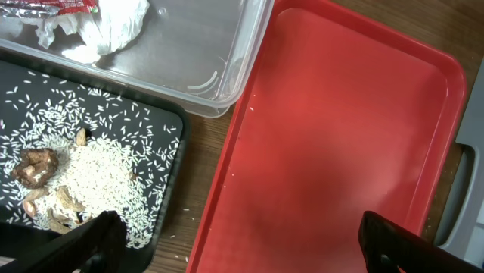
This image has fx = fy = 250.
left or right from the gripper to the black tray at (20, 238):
Left.
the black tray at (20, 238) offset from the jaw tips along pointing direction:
111 mm.
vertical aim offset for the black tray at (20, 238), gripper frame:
135 mm down.
